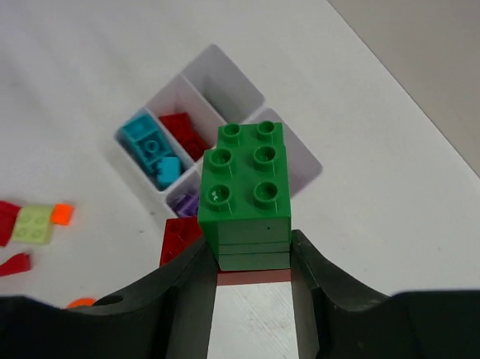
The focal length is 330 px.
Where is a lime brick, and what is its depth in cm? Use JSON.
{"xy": [34, 226], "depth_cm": 36.6}
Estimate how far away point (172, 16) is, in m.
0.518
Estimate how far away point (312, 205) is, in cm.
48.1
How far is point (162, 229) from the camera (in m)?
0.418
